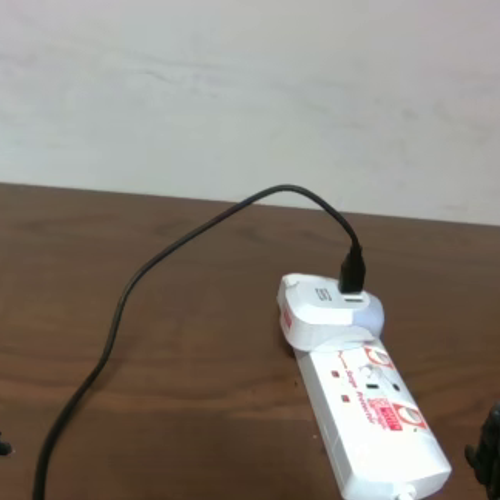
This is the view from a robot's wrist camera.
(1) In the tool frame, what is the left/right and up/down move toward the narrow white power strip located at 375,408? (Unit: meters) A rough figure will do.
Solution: right: 0.10, down: 0.13
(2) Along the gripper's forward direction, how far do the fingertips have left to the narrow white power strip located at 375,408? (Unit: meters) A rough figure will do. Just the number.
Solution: 0.18
